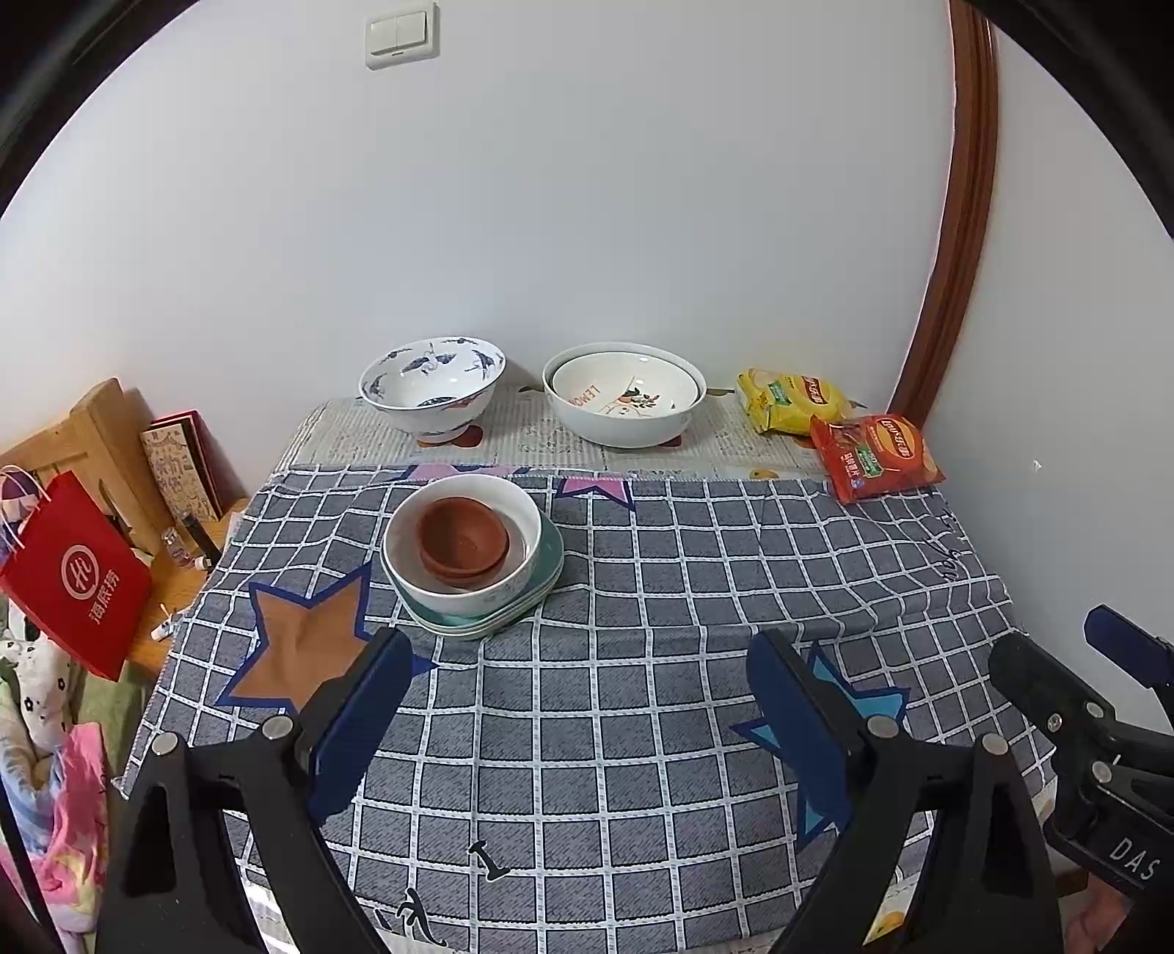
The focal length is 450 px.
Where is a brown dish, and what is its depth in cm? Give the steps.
Location: (462, 541)
Opposite edges: (419, 548), (506, 529)
Size in pixels = √((506 − 419)² + (548 − 529)²) = 89 px
True size ≈ 7.0 cm
Depth = focal length × true size / size in pixels = 450 × 7.0 / 89 = 35.4 cm
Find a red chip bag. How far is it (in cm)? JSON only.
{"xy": [874, 455], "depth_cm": 46.0}
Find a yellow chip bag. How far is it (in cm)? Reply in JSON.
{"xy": [780, 402], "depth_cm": 53.5}
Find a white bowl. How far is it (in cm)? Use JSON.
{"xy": [507, 498], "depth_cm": 36.7}
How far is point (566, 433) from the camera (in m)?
0.553
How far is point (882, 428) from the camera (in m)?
0.478
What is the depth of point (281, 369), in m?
0.572
